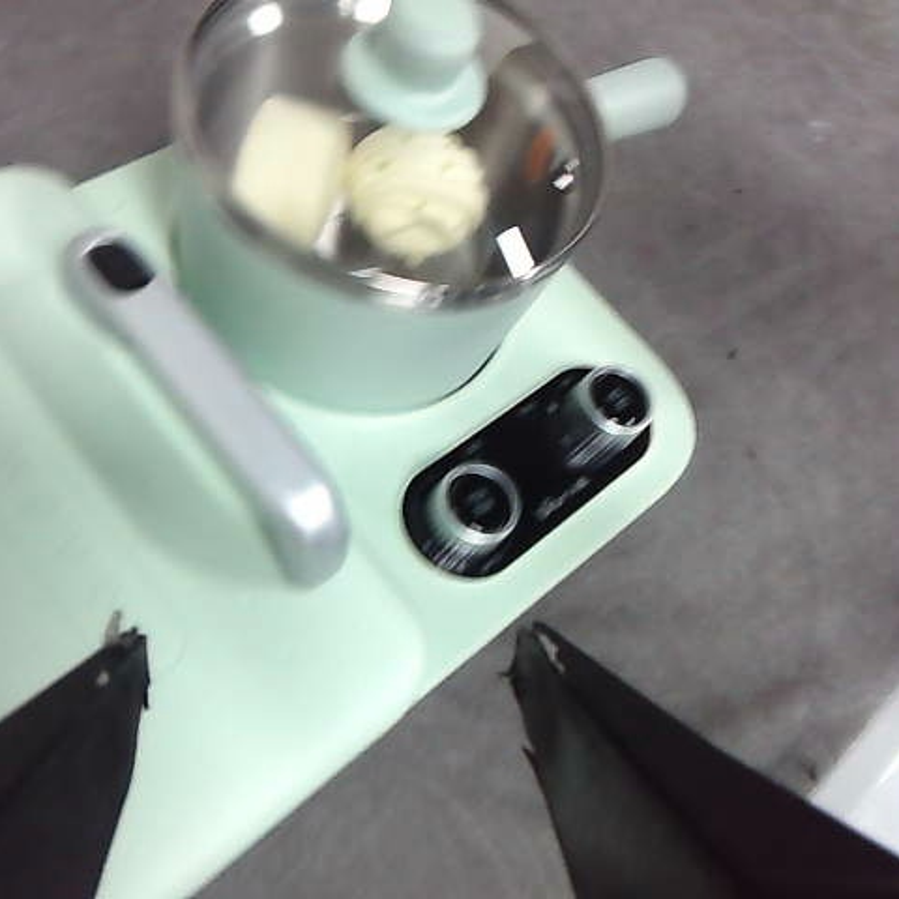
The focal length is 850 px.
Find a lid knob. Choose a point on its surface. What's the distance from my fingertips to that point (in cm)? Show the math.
Where the fingertips would meet: pixel (335, 622), depth: about 13.3 cm
Lid knob: pixel (411, 66), depth: about 27.3 cm
Forward = object depth - fingertip depth = 27.3 - 13.3 = 14.0 cm
Right of the fingertips: about 2.4 cm
Down from the fingertips: about -15.0 cm
Distance = sqrt(forward^2 + right^2 + down^2) = sqrt(14.0^2 + 2.4^2 + (-15.0)^2) = 20.7 cm
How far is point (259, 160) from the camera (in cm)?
31.3
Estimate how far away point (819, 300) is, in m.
0.508
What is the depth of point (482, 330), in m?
0.311
